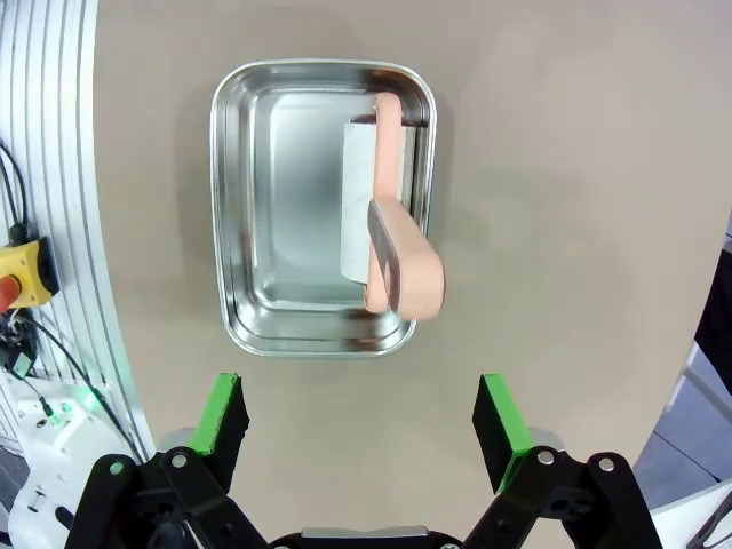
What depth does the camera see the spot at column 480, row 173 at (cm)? The depth is 28.6 centimetres.
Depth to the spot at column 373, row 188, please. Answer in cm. Approximately 22.6 centimetres.
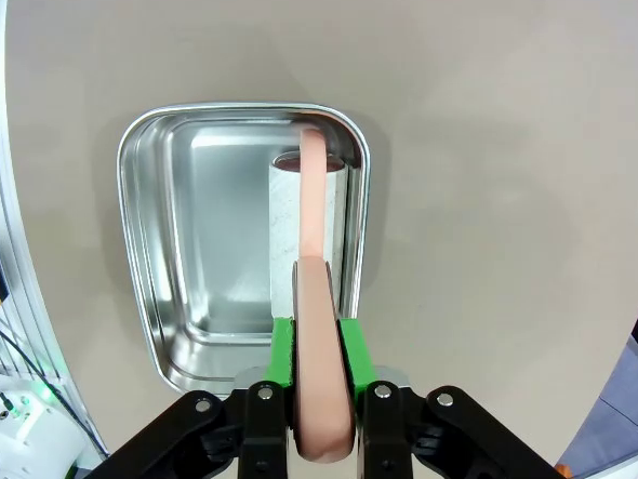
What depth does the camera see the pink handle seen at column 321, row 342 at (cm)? The depth is 12.6 centimetres.
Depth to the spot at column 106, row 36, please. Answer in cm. Approximately 19.7 centimetres.
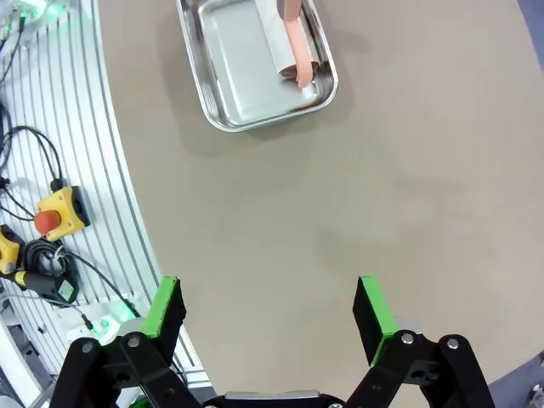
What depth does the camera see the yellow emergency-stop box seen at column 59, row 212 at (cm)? The depth is 44.2 centimetres.
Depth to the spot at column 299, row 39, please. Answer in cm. Approximately 24.6 centimetres.
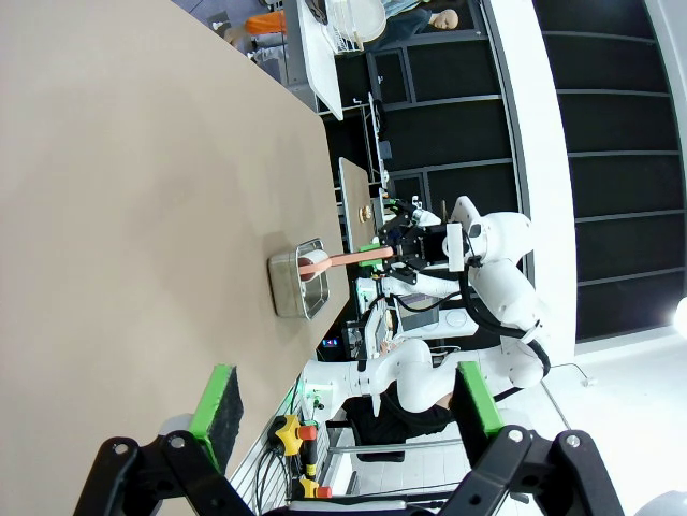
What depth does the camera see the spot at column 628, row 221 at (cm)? The depth is 337.5 centimetres.
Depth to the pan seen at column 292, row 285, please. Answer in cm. Approximately 61.9 centimetres.
